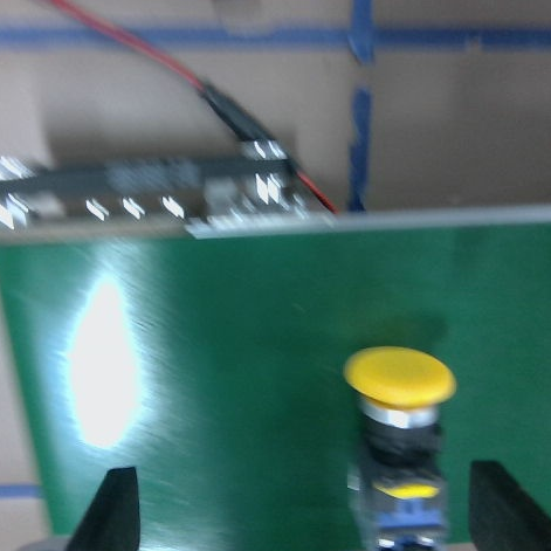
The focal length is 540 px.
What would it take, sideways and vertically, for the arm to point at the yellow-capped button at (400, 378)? 4.2 centimetres to the right / 1.5 centimetres up
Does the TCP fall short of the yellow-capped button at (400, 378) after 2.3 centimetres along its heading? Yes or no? yes
